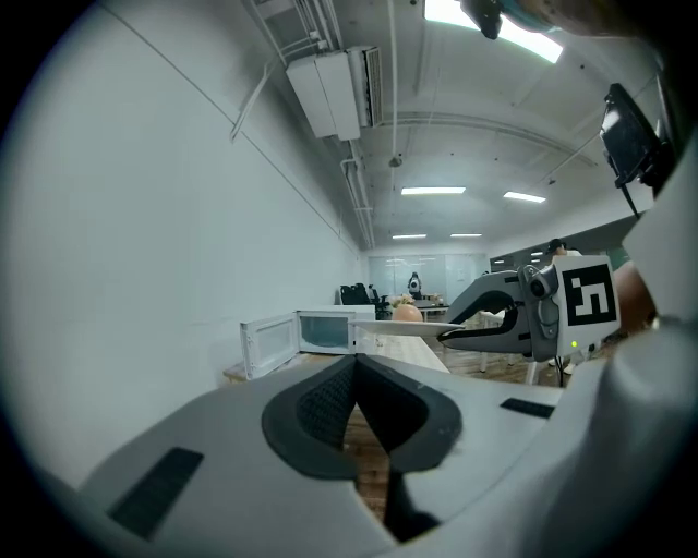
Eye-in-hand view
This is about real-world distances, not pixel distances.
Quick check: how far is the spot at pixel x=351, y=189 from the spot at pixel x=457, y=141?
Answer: ~203.0 centimetres
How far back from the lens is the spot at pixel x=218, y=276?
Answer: ~72.1 centimetres
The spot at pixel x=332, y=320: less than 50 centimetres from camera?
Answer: no
